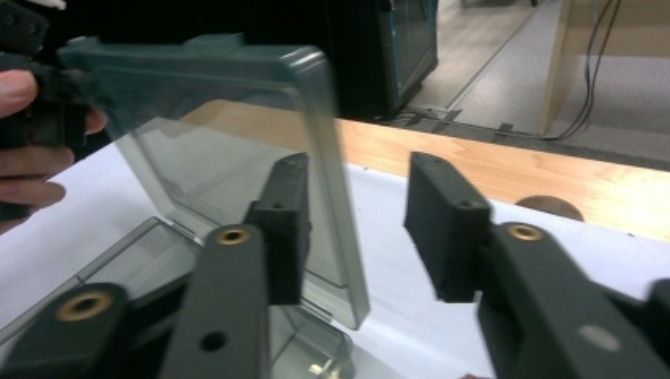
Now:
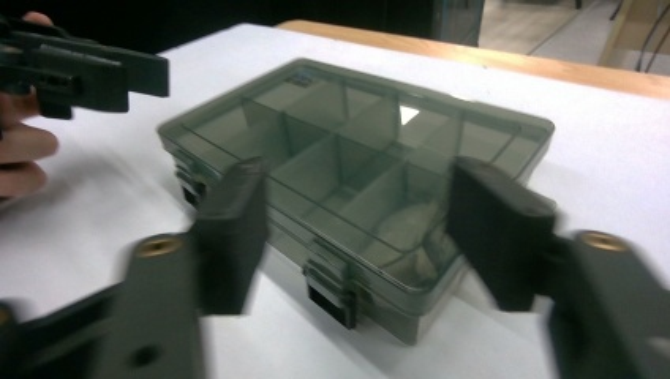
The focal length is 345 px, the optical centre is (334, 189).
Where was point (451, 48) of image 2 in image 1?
[351, 128]
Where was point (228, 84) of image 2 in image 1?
[111, 215]
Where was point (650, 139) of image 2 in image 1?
hidden
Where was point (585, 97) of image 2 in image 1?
hidden
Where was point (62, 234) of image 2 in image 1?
out of view
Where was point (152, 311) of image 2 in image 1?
on the gripper
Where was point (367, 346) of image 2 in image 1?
out of view
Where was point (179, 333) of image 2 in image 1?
on the gripper
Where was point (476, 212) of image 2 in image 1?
on the gripper
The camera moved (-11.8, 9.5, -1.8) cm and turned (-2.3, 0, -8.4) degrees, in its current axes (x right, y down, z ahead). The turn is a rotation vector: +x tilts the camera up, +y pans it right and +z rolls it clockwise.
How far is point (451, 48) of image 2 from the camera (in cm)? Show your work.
Match in image 1: (351, 128)
Lens distortion: small
Corrected for the turn = (351, 128) rotated by (2.3, 0, 8.4) degrees = (361, 117)
Shift in x = 361 - 451 = -90 px
Pixels from centre = 361 - 334 = 27 px
Depth = (focal length * move right - pixels from centre * move ahead) / shift = (345 * (-11.8) - 27 * (-1.8)) / (-90) = (-4071 - (-48.6)) / (-90) = -4022.4 / (-90) = 44.7 cm
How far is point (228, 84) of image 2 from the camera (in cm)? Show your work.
Match in image 1: (111, 215)
Lens distortion: small
Corrected for the turn = (111, 215) rotated by (2.3, 0, 8.4) degrees = (111, 168)
Shift in x = 111 - 228 = -117 px
Pixels from centre = 111 - 334 = -223 px
Depth = (focal length * move right - pixels from centre * move ahead) / shift = (345 * (-11.8) - (-223) * (-1.8)) / (-117) = (-4071 - 401.4) / (-117) = -4472.4 / (-117) = 38.2 cm
